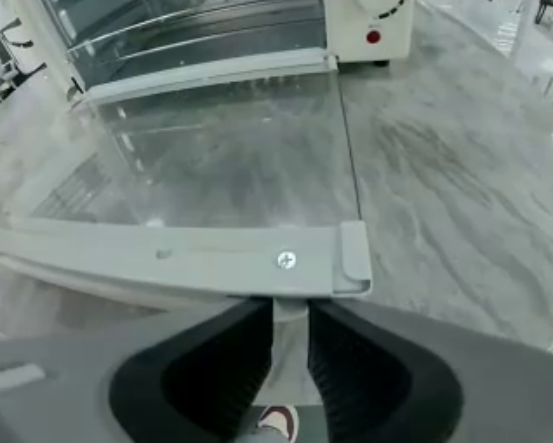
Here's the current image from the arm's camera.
**What distance separates the spot at pixel (284, 350) from the small red lamp at (371, 39)? I need it in centimeters.**
About 25.3 centimetres.

**Is the spot at pixel (235, 287) nearer than 4 centimetres to the camera or not? Return a boolean.**
False

**From where this photo was taken, how far away is the spot at pixel (169, 178)? I need it in centimeters.**
About 20.9 centimetres.

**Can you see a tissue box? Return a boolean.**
False

